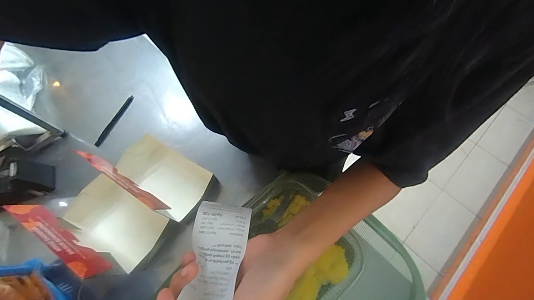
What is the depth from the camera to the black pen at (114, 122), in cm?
57.7
